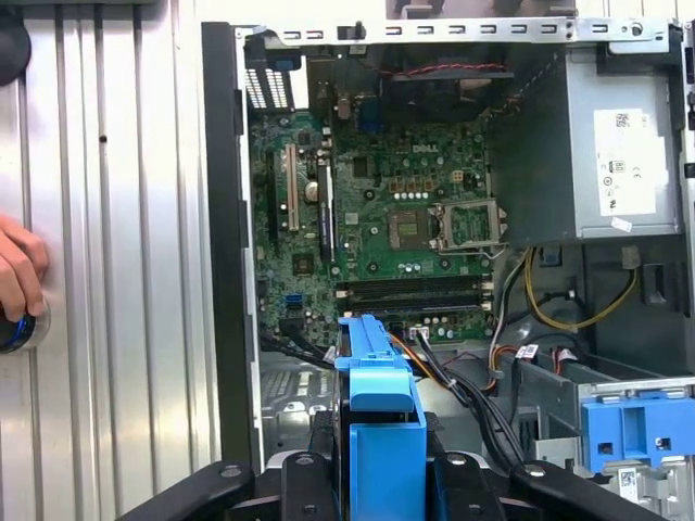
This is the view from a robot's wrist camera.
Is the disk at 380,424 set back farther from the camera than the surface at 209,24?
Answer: no
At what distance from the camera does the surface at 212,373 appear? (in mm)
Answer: roughly 456 millimetres
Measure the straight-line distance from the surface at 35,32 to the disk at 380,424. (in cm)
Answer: roughly 55.7 centimetres
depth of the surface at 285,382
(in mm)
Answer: roughly 380 millimetres
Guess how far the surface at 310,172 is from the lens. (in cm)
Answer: roughly 43.5 centimetres
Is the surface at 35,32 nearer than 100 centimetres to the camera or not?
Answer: yes
